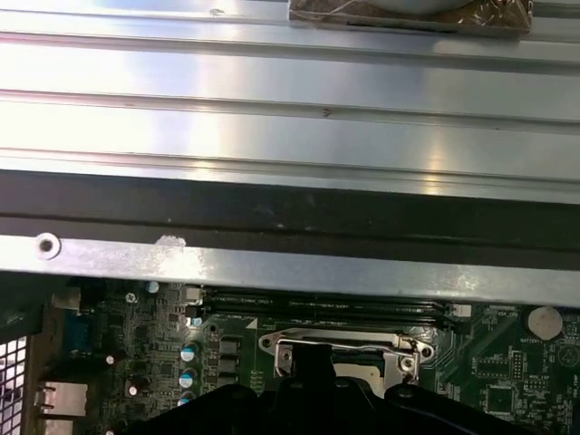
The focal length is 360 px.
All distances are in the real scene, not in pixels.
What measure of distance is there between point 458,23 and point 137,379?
0.984 ft

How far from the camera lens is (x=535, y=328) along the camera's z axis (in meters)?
0.205

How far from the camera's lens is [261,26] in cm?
24.3

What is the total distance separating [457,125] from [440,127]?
11mm

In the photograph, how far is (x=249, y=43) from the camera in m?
0.244

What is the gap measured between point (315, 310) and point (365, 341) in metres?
0.034

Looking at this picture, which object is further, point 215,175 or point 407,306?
point 215,175

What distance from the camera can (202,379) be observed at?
0.210 meters

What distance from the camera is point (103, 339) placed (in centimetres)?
21.2

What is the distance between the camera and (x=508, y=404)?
209mm

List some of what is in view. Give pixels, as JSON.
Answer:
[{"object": "case wall", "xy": [291, 272]}]

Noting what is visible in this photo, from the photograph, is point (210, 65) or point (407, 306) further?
point (210, 65)

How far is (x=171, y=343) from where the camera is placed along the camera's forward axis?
0.212 meters

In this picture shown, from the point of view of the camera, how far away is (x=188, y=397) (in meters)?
0.208

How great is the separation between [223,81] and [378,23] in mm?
111

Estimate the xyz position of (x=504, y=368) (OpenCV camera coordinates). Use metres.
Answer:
(0.128, 0.087, 0.210)

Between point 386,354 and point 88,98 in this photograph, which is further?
point 88,98

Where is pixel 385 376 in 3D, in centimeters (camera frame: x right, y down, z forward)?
(5.5, 8.8, 20.3)
